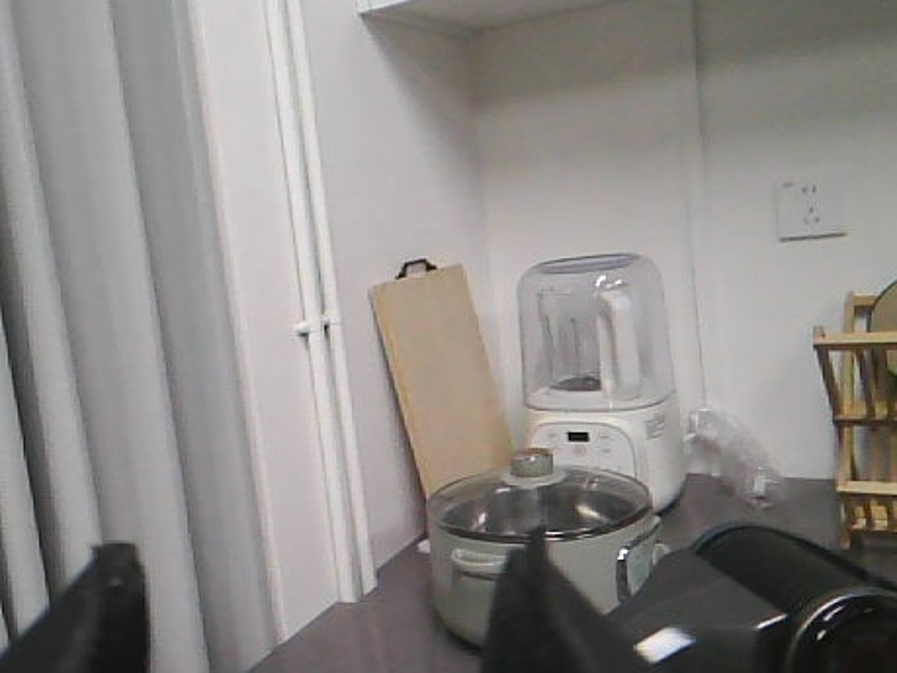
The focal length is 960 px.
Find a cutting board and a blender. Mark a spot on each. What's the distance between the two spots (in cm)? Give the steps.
Cutting board: pixel (438, 380), depth ≈ 134.7 cm
Blender: pixel (598, 368), depth ≈ 134.1 cm
Gap across the image ≈ 22.3 cm
Depth gap = 134.7 − 134.1 = 0.6 cm
Distance = √(gap across the image² + depth gap²) = √(22.3² + 0.6²) = 22.3 cm
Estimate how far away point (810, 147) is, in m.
1.329
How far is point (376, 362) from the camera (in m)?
1.272
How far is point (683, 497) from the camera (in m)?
1.361
